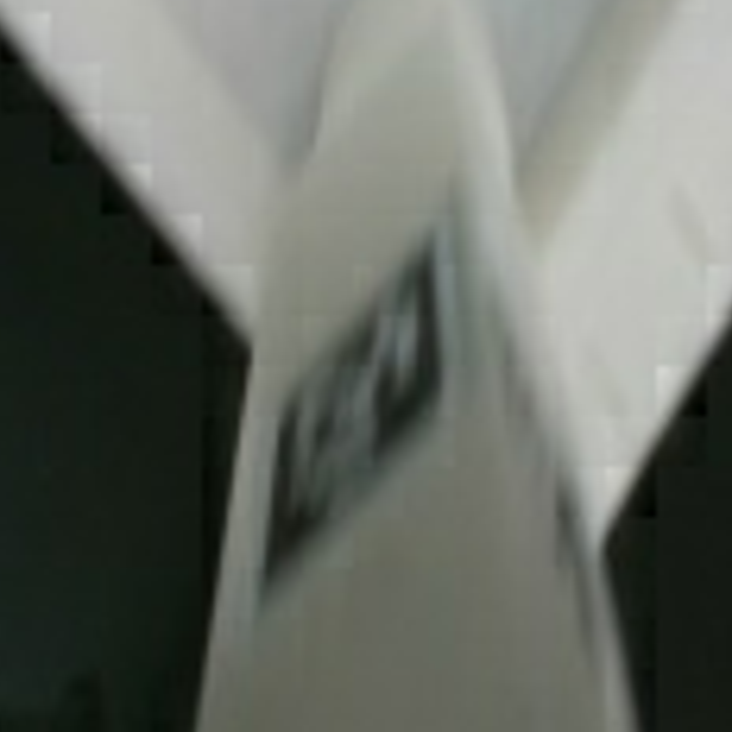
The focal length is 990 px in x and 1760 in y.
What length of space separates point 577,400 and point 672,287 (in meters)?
0.019

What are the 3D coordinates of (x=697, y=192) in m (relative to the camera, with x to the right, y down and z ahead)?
(0.053, -0.015, 0.155)

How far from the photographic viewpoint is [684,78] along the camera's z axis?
15.0 centimetres

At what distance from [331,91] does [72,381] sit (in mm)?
69

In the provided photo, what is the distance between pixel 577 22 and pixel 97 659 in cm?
12.4

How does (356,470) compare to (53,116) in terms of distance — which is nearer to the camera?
(356,470)

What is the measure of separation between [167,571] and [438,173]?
112mm

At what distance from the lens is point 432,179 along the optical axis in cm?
11.9

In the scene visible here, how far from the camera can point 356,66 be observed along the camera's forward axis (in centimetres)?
15.8

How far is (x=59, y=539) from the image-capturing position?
0.211 metres

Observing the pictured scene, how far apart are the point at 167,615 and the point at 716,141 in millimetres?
125

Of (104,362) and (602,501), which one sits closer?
(602,501)

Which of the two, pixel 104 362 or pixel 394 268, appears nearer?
pixel 394 268

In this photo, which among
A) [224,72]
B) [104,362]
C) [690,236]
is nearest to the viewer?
[690,236]

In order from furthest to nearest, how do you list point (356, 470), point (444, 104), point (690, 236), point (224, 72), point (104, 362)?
point (104, 362) → point (224, 72) → point (690, 236) → point (444, 104) → point (356, 470)

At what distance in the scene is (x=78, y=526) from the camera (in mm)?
210

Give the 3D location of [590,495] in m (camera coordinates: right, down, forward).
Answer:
(0.039, 0.013, 0.170)

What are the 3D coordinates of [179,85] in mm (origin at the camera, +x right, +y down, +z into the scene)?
(-31, -26, 167)

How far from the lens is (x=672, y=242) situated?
0.157 meters

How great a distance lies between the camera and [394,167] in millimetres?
128

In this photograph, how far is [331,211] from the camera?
0.438 feet

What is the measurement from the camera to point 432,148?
0.124 metres
